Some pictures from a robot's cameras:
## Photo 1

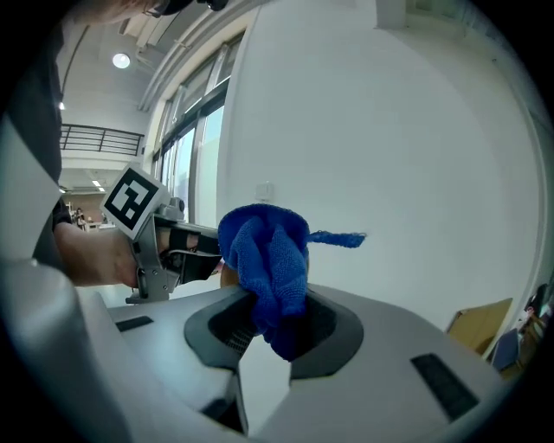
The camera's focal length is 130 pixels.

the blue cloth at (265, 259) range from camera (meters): 0.094
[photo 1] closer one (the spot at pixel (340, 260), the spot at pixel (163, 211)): spot at pixel (163, 211)
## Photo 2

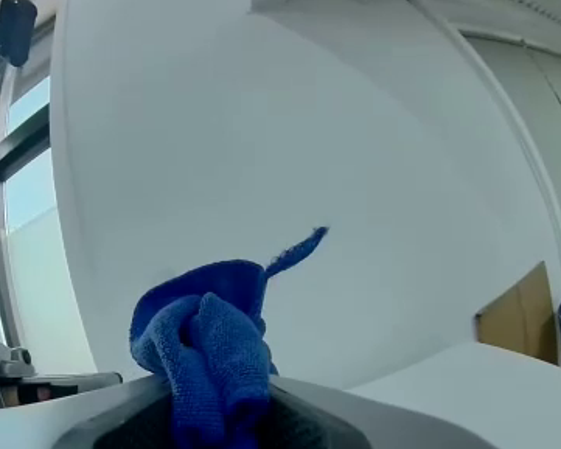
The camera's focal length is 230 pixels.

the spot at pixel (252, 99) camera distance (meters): 0.896
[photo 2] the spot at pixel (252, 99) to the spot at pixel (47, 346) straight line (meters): 1.747
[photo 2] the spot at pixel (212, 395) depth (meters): 0.070
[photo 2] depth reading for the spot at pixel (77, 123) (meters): 0.804
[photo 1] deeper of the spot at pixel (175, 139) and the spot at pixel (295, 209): spot at pixel (175, 139)
